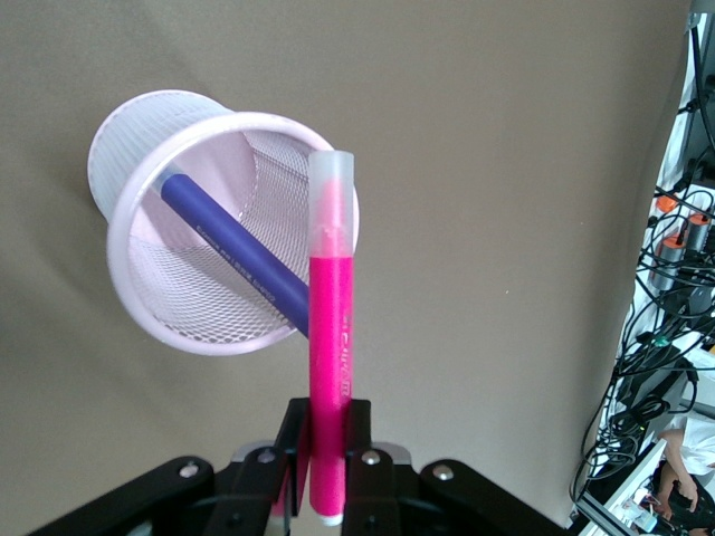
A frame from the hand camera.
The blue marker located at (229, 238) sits 177 millimetres from the camera.
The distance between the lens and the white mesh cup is 199 millimetres.
